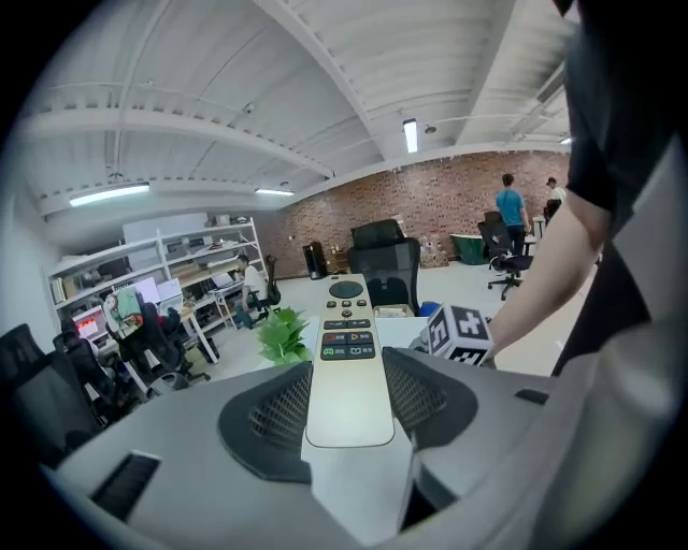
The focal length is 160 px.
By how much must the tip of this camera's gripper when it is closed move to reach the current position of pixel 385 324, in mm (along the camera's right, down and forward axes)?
(144, 156, 500)

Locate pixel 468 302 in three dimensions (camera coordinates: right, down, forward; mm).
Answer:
(1636, 415, 1870)

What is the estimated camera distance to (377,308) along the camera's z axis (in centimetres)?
112.6

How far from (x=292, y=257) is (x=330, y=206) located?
205.3cm

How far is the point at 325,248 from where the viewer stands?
4.720 metres

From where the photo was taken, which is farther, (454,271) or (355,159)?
(355,159)

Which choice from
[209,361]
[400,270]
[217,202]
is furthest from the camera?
[217,202]

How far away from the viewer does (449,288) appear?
239.9cm

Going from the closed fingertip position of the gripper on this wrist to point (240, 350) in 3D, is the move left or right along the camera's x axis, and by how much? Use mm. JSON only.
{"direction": "left", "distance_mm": 1417}

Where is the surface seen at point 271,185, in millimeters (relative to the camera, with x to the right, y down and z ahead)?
(-1990, -2297, 3782)

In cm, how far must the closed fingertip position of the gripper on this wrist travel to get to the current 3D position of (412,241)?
102.0

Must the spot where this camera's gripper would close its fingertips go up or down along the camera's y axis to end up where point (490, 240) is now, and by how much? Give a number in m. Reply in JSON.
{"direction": "up", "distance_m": 0.494}

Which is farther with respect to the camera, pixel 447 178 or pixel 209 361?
pixel 447 178

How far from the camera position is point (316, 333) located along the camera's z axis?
646 millimetres

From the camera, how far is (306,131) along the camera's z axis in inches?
83.09

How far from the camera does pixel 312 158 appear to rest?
10.078 feet

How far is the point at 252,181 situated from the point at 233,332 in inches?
129.39

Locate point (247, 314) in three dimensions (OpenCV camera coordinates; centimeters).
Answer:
(-161.0, 69.5, 236.6)

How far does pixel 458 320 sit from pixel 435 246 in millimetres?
3888

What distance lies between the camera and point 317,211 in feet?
14.782

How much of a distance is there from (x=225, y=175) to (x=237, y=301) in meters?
2.499

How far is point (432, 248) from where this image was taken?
11.533 ft

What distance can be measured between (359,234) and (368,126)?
2295 millimetres

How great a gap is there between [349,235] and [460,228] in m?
2.847

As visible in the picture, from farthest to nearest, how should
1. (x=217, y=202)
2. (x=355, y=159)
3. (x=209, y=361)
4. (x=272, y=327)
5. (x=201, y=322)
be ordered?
(x=355, y=159) > (x=217, y=202) > (x=201, y=322) > (x=209, y=361) > (x=272, y=327)

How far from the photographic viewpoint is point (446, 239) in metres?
3.568

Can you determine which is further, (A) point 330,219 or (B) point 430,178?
(A) point 330,219
